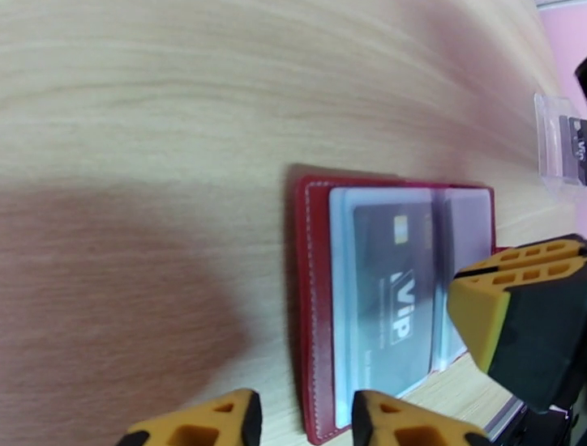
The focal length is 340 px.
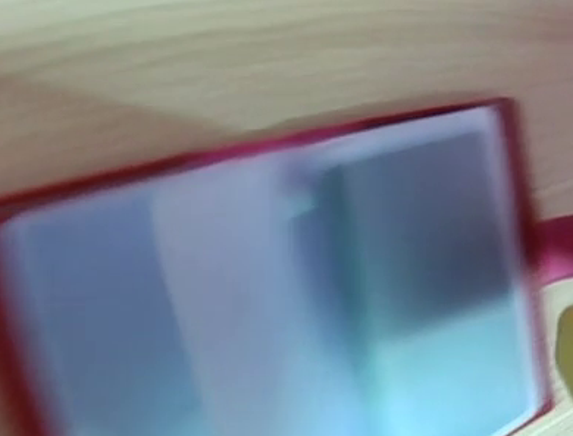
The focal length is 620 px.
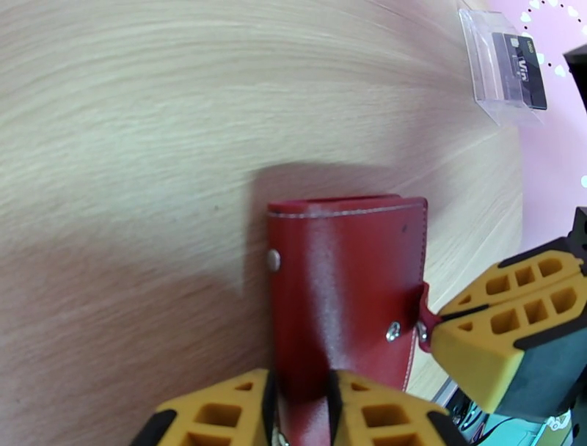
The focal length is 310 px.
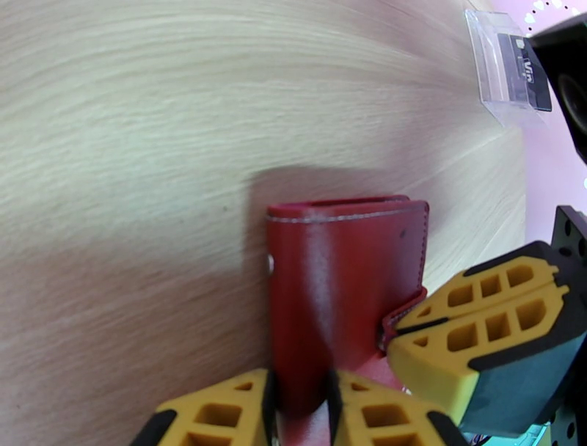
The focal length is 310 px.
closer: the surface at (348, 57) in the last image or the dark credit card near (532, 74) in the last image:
the surface at (348, 57) in the last image
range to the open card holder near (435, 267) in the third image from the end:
156 mm
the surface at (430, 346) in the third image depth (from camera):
103 mm
